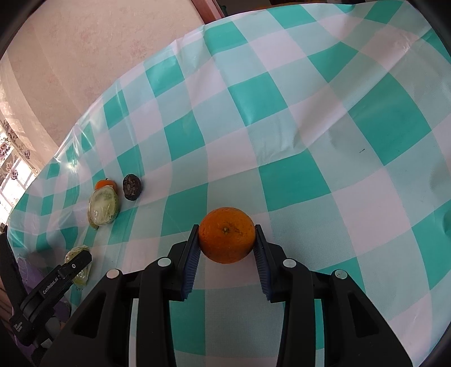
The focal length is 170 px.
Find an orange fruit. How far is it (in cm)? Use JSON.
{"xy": [226, 229], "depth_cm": 9.7}
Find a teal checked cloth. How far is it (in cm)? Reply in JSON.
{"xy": [309, 117], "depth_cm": 15.6}
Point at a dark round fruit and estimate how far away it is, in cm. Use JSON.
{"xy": [132, 185], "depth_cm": 22.7}
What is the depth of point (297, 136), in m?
0.168
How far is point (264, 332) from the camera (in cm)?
8.1
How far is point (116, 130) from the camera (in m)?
0.255
